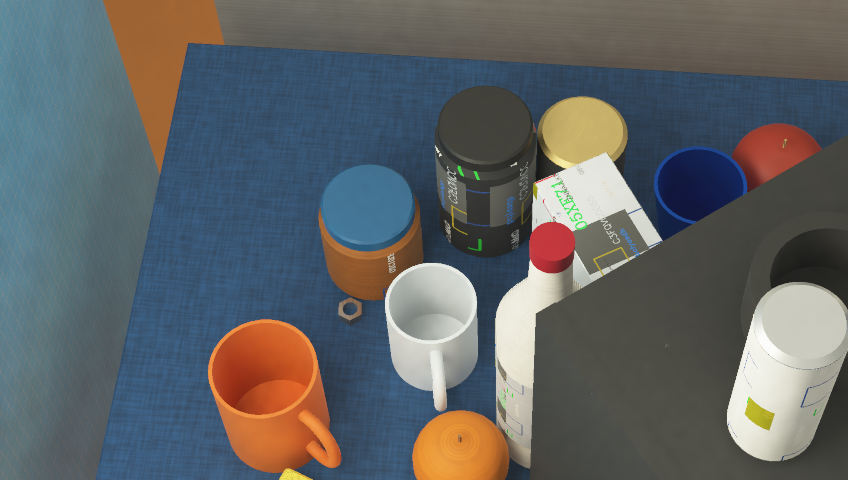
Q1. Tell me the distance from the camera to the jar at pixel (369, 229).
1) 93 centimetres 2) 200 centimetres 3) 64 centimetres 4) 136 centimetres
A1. 4

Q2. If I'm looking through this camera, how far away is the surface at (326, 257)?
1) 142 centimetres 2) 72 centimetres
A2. 1

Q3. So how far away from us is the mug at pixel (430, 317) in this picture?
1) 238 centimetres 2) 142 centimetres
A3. 2

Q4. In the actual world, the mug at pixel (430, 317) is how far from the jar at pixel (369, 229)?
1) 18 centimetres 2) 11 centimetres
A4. 2

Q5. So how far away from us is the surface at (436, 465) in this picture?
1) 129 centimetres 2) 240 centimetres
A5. 1

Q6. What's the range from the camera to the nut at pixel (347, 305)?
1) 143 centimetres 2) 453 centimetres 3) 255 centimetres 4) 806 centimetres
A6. 1

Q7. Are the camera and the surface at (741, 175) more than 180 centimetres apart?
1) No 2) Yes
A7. 1

